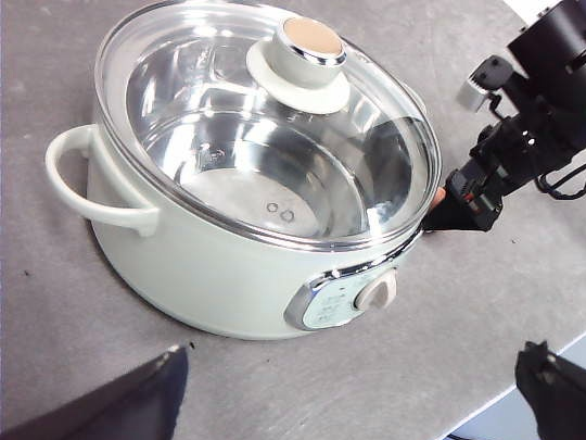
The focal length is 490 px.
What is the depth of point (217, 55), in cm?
38.3
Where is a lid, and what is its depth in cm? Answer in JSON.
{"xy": [272, 130], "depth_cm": 44.8}
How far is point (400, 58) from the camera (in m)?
0.751
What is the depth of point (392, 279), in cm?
33.8
